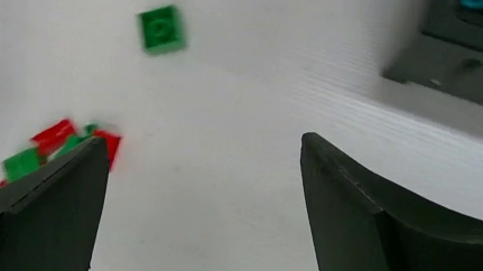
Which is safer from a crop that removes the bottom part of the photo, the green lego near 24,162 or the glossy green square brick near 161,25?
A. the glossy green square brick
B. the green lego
A
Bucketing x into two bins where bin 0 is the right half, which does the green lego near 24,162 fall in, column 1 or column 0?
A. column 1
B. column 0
A
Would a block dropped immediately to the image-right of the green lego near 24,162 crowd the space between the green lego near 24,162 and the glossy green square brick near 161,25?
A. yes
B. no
A
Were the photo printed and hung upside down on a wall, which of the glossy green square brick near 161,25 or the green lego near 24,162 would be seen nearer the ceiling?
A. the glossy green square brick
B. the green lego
B
